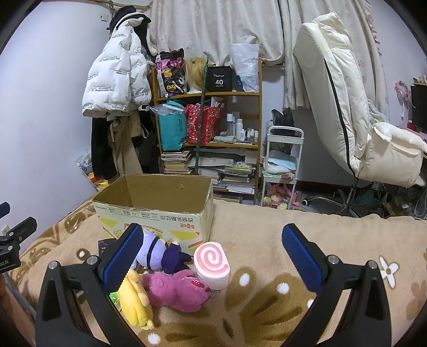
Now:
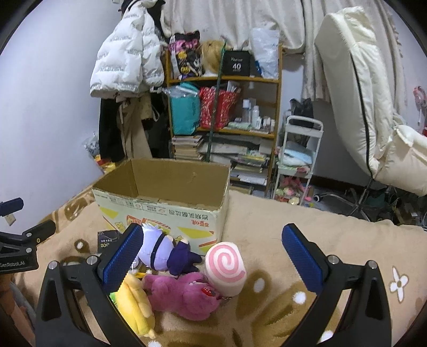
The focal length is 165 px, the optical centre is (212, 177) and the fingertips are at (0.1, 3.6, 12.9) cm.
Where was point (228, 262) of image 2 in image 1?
[213, 258]
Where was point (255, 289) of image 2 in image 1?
[241, 283]
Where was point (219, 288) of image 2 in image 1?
[207, 281]
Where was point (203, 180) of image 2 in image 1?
[189, 190]
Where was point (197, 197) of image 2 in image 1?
[184, 205]
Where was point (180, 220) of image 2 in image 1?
[170, 224]
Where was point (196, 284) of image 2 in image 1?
[187, 279]
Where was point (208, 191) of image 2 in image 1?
[193, 199]
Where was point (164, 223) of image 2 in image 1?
[157, 228]
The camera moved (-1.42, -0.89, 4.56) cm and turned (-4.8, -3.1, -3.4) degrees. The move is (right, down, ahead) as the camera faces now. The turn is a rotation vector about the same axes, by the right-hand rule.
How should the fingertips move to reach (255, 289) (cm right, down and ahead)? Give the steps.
Match in image 1: (241, 283)
Lens distortion: too large to triangulate
Estimated depth ~ 21.2 cm
Right of the camera ~ 6.9 cm
Down from the camera ~ 18.0 cm
From the fingertips = (right, down, depth) - fingertips = (6.9, 18.0, 21.2) - (0.1, 3.6, 12.9) = (6.8, 14.4, 8.3) cm
Would the fingertips close on that exact spot? no
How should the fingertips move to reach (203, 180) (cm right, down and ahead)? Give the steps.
Match in image 1: (189, 190)
Lens distortion: small
Corrected for the turn = (189, 190) rotated by (4.8, 3.1, 3.4) degrees = (198, 175)
Disparity in x = 198 - 203 = -5 px, too small to triangulate
Estimated depth ~ 35.9 cm
Right of the camera = (x - centre x) * depth / focal length = (203 - 212) * 35.9 / 165 = -2.0 cm
Down from the camera = (y - centre y) * depth / focal length = (180 - 177) * 35.9 / 165 = 0.7 cm
From the fingertips = (right, down, depth) - fingertips = (-2.0, 0.7, 35.9) - (0.1, 3.6, 12.9) = (-2.1, -2.9, 23.0) cm
Would the fingertips close on that exact spot? no
